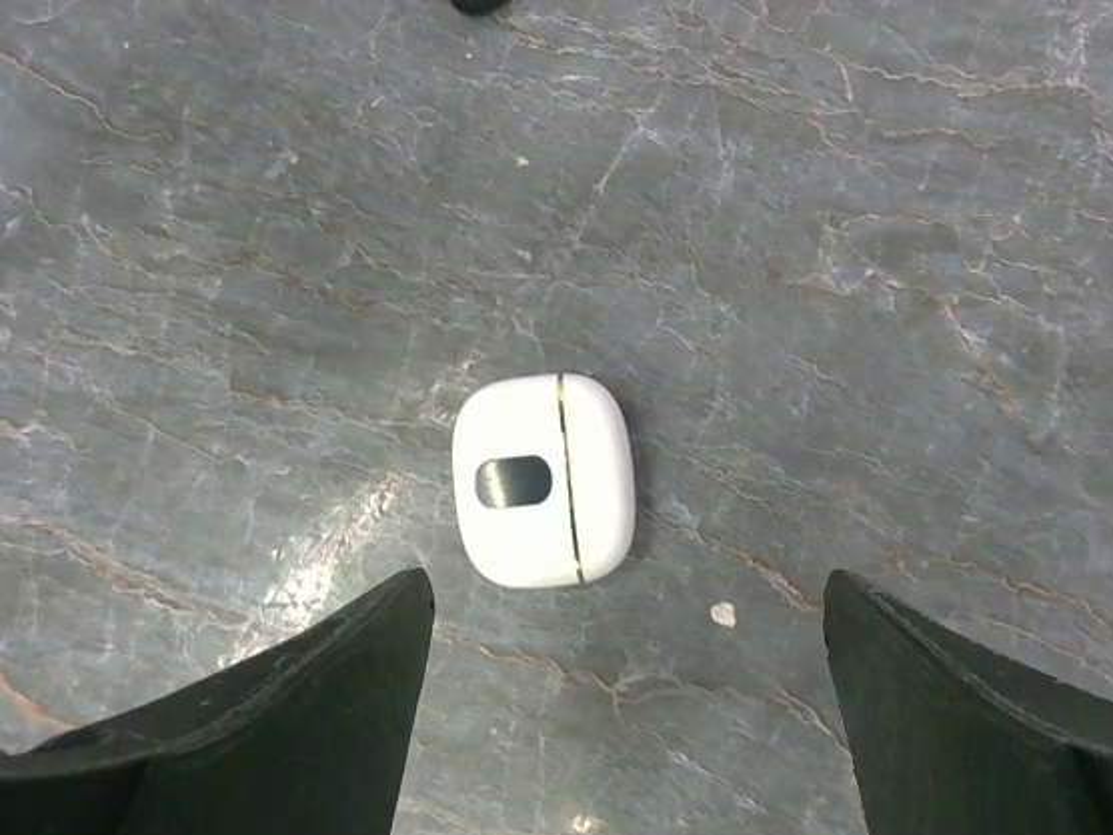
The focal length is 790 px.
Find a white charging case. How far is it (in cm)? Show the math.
Location: (545, 485)
Endpoints: (535, 377), (552, 585)
Size in pixels = √((552 − 535)² + (585 − 377)²) = 209 px
Real size ≈ 5.1 cm
Depth = focal length × real size ÷ size in pixels = 790 × 5.1 ÷ 209 = 19.3 cm
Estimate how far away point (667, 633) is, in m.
0.211
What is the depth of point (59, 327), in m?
0.216
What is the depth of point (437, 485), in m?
0.213
